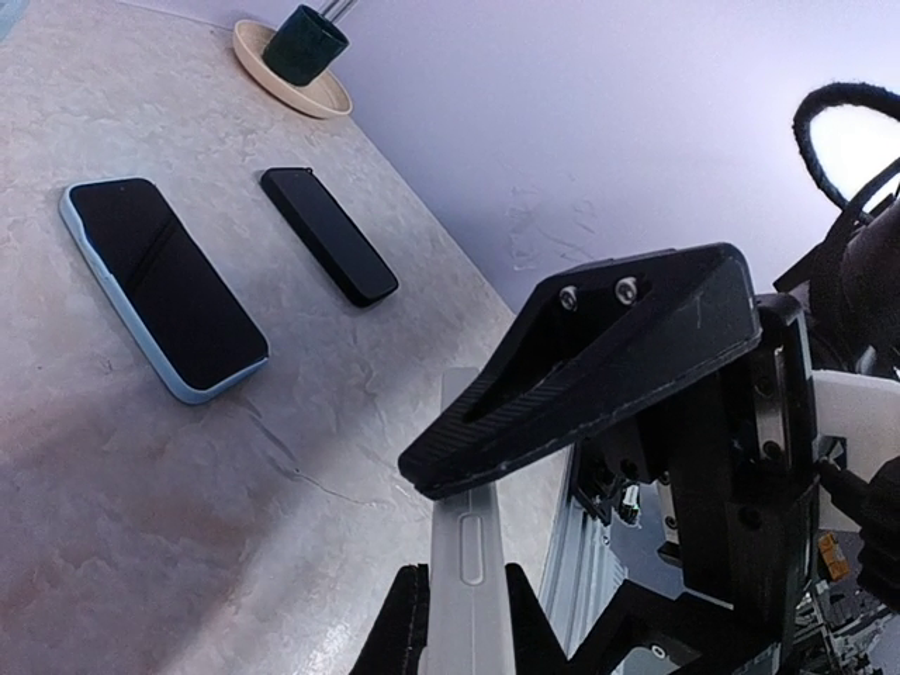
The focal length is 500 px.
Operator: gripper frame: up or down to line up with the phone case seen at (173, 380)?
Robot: down
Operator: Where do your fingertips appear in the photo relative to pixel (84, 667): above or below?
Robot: above
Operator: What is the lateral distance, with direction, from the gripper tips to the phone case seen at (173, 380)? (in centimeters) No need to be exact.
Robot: left by 14 cm
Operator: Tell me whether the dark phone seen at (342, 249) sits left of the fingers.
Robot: yes
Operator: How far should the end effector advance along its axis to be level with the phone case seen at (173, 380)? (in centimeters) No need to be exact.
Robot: approximately 12 cm
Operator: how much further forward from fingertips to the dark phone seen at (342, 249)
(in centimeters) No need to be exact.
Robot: approximately 34 cm
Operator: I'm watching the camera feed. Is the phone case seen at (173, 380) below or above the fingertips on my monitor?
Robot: above
